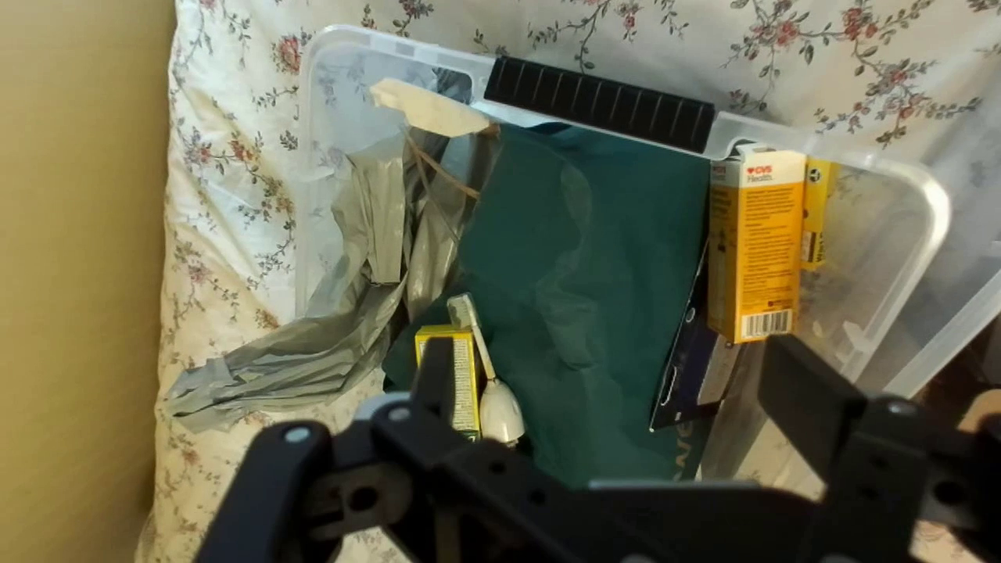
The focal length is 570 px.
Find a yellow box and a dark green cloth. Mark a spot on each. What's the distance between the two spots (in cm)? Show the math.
Yellow box: pixel (755, 186), depth ≈ 38.3 cm
Dark green cloth: pixel (579, 247), depth ≈ 34.5 cm
Offset across the image ≈ 13.0 cm
Depth offset = 38.3 - 34.5 = 3.8 cm
Distance = √(offset across the image² + depth offset²) = √(13.0² + 3.8²) = 13.5 cm
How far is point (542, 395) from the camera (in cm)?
43.4
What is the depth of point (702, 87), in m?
0.524
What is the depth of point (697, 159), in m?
0.405
